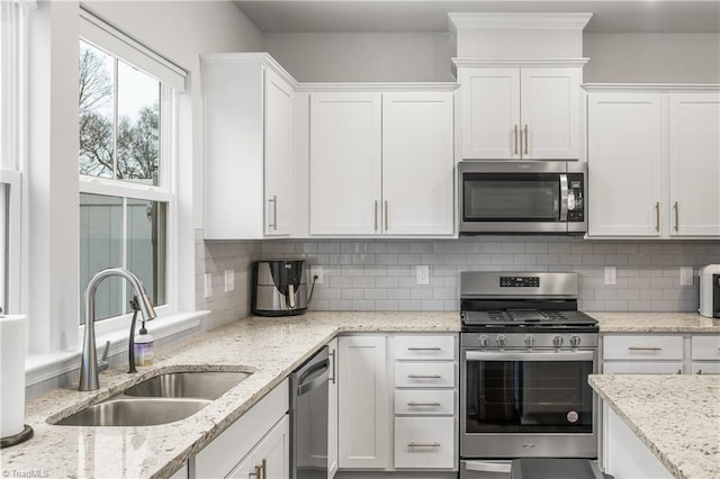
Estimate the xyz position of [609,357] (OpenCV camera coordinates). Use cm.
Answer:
(135, 63, 333)

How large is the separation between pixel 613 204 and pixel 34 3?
3.07 m

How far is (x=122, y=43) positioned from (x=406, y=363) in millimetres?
2092

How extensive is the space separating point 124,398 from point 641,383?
1.63 meters

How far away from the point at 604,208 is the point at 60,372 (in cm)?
297

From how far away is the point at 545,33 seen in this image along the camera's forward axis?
3602mm

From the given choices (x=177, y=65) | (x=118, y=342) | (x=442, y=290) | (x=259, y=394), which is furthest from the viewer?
(x=442, y=290)

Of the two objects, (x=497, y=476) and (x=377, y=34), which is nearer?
(x=497, y=476)

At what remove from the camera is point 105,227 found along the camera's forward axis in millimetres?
2383

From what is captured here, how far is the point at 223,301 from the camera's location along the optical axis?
10.9ft

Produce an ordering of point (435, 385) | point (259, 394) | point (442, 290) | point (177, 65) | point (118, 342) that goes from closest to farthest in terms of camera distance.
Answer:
point (259, 394) < point (118, 342) < point (177, 65) < point (435, 385) < point (442, 290)

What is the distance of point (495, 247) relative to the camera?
3926 millimetres

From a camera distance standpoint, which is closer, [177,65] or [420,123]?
[177,65]

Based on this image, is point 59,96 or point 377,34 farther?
point 377,34

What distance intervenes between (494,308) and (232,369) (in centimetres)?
204

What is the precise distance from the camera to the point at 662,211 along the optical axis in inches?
142

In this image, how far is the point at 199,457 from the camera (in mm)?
1502

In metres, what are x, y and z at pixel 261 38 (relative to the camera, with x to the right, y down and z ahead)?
(-0.64, -1.31, 4.02)

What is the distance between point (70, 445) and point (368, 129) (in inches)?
103

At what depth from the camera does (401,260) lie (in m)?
3.96

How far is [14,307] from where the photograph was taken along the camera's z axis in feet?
6.13

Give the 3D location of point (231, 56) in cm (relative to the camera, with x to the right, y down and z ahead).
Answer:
(-64, -91, 305)

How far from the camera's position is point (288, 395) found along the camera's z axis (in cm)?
234
